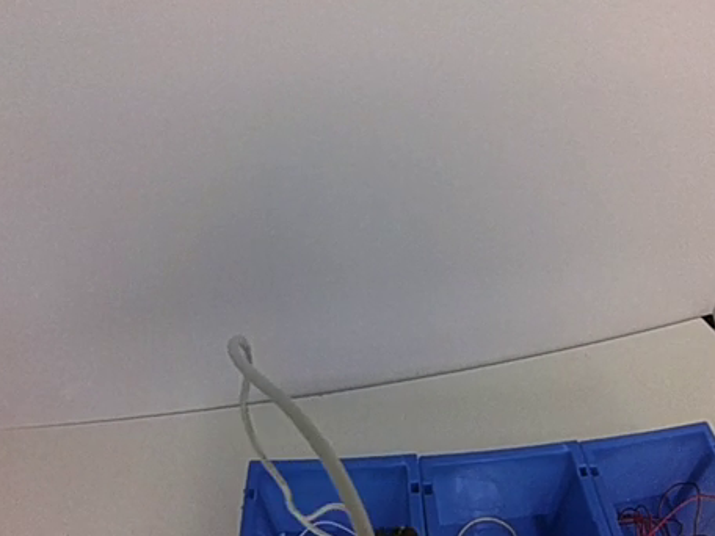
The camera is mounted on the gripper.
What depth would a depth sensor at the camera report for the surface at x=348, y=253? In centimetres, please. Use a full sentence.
The camera sees the surface at x=348, y=253 at a depth of 57.6 cm.
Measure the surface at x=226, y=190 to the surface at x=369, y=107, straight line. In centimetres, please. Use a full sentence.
The distance from the surface at x=226, y=190 to the surface at x=369, y=107 is 16.0 cm.
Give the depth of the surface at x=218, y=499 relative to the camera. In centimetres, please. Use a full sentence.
From where the picture was taken, the surface at x=218, y=499 is about 54.3 cm away.
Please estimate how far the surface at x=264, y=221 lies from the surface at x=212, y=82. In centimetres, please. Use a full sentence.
Measured in 3D, the distance from the surface at x=264, y=221 to the surface at x=212, y=82 is 15.2 cm.
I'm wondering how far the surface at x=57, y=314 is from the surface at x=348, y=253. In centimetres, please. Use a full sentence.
The direct distance between the surface at x=348, y=253 and the surface at x=57, y=314 works out to 34.2 cm.
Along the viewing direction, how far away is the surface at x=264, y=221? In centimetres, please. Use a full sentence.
The camera depth at the surface at x=264, y=221 is 53.8 cm.
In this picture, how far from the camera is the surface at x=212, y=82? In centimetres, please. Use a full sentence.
The distance from the camera to the surface at x=212, y=82 comes out to 45.2 cm.
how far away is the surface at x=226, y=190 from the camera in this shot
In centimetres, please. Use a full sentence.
The surface at x=226, y=190 sits 51.1 cm from the camera.
